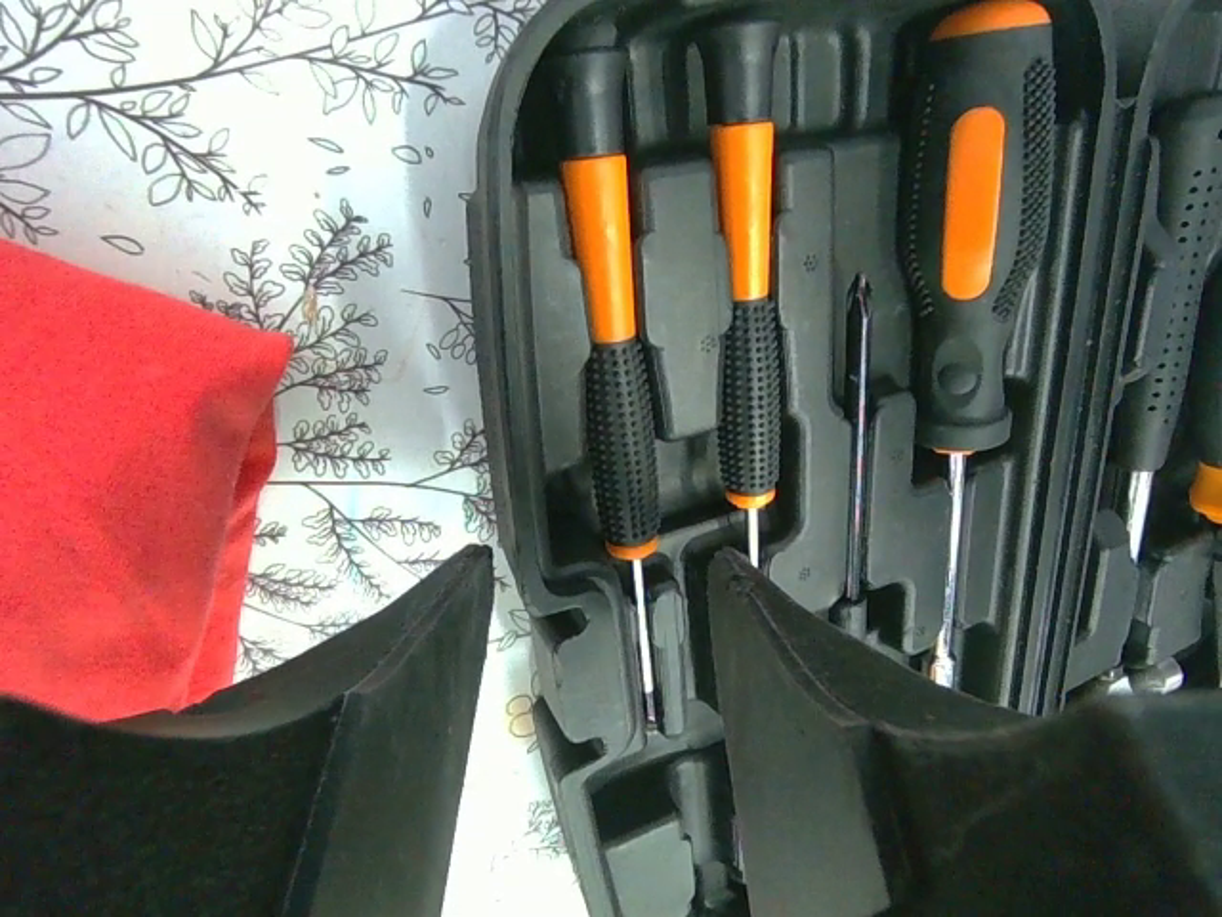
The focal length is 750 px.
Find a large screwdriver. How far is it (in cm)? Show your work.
Location: (621, 447)
Edges: (586, 389), (648, 384)
Apparent size = √((648 − 586)² + (389 − 384)²) = 62 px
Physical size ≈ 1.2 cm
Distance = focal length × physical size / apparent size = 750 × 1.2 / 62 = 14.5 cm
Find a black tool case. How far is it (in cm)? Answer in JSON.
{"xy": [1062, 616], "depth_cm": 21.4}
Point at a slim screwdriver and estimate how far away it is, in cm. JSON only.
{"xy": [736, 48], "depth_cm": 12.7}
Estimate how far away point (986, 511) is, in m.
0.198
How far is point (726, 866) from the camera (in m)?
0.203
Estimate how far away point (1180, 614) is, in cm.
25.6
